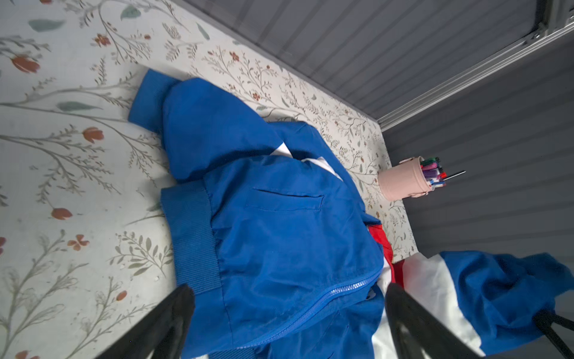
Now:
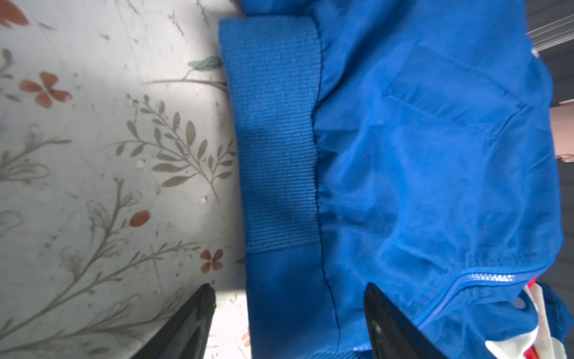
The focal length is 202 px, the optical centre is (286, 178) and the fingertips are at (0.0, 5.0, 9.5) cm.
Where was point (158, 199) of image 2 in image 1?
[131, 283]
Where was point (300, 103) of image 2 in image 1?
[203, 218]
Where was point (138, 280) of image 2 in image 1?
[120, 330]
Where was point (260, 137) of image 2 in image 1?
[183, 238]
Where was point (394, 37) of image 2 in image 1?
[241, 186]
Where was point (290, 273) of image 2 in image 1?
[204, 306]
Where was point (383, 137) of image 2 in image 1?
[250, 225]
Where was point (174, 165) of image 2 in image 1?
[140, 263]
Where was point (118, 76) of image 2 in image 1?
[111, 226]
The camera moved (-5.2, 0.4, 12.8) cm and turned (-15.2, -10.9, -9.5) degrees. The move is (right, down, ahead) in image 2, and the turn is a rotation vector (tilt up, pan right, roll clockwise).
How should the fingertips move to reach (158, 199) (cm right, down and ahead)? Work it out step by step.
Match in image 1: (131, 283)
Lens distortion: small
With the camera's turn undone = (131, 283) rotated by (15.2, 10.9, 9.5) degrees = (185, 196)
Shift in x = 185 − 158 = 27 px
Pixels from centre = 185 − 286 = -101 px
Depth = (focal length × move right − pixels from centre × move ahead) ÷ shift = (202 × (-5.2) − (-101) × 12.8) ÷ 27 = (-1050.4 − (-1292.8)) ÷ 27 = 242.4 ÷ 27 = 9.0 cm
Right of the camera = (x − centre x) × depth ÷ focal length = (158 − 286) × 9.0 ÷ 202 = -5.7 cm
Down from the camera = (y − centre y) × depth ÷ focal length = (199 − 178) × 9.0 ÷ 202 = 0.9 cm
From the fingertips = (right, down, depth) − fingertips = (-5.7, 0.9, 9.0) − (0.0, 5.0, 9.5) = (-5.7, -4.1, -0.5) cm
Would closing now pinch that exact spot? no
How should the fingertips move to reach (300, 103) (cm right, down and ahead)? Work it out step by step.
Match in image 1: (203, 218)
Lens distortion: small
With the camera's turn undone = (203, 218) rotated by (15.2, 10.9, 9.5) degrees = (245, 153)
Shift in x = 245 − 300 = -55 px
Pixels from centre = 245 − 286 = -41 px
Depth = (focal length × move right − pixels from centre × move ahead) ÷ shift = (202 × (-5.2) − (-41) × 12.8) ÷ (-55) = (-1050.4 − (-524.8)) ÷ (-55) = -525.6 ÷ (-55) = 9.6 cm
Right of the camera ≈ 0.6 cm
Down from the camera ≈ -3.4 cm
From the fingertips = (right, down, depth) − fingertips = (0.6, -3.4, 9.6) − (0.0, 5.0, 9.5) = (0.6, -8.4, 0.1) cm
Would closing now pinch that exact spot? no
